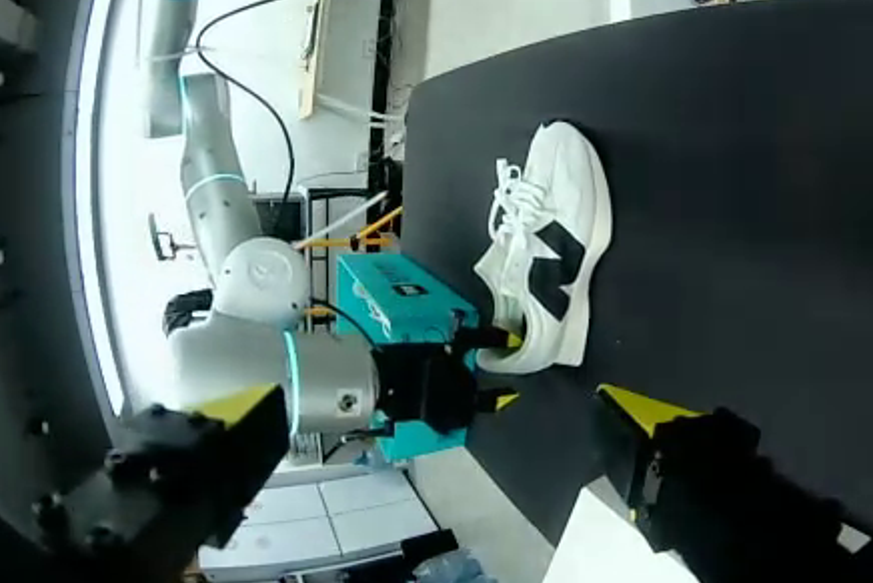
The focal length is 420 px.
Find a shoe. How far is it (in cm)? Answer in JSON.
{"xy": [551, 205], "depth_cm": 42.8}
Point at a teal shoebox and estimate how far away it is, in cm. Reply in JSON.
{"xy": [387, 293], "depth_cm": 74.1}
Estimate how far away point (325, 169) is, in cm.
339.4
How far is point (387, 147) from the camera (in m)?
3.427
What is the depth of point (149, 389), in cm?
300.3
